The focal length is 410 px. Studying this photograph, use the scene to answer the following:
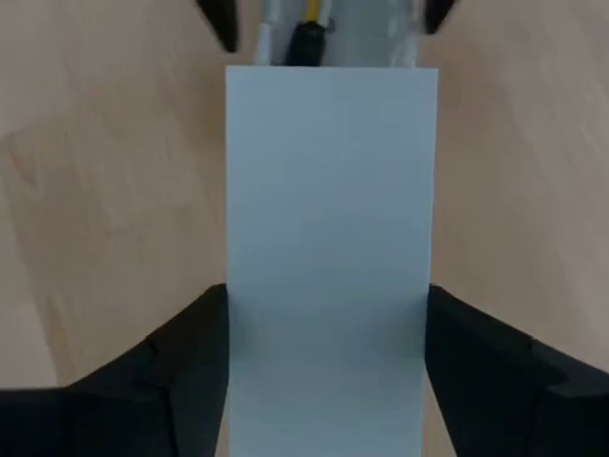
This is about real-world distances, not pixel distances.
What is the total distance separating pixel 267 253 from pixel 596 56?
17.0 centimetres

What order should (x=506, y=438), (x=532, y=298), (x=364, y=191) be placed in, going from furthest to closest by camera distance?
(x=532, y=298) > (x=364, y=191) > (x=506, y=438)

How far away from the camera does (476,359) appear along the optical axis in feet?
0.249

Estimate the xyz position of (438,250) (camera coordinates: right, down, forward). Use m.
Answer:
(0.054, 0.009, 0.171)

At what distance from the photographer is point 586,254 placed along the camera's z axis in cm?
17.0

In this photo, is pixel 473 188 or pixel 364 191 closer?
pixel 364 191

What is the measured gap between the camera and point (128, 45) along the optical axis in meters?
0.179

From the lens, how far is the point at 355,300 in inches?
3.87

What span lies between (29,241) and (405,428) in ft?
0.549

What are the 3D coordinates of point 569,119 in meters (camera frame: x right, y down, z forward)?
(0.108, -0.045, 0.174)

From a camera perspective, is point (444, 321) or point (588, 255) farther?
point (588, 255)

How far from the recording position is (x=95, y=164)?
0.575ft

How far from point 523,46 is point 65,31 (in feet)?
0.656

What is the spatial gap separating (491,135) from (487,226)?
0.038 m

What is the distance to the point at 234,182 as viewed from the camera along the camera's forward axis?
9.7 centimetres

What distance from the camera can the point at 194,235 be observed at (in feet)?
0.566

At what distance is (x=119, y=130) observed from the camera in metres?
0.176

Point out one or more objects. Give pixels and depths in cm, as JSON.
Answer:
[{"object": "flat white cover strip", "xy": [331, 217], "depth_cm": 9.7}]
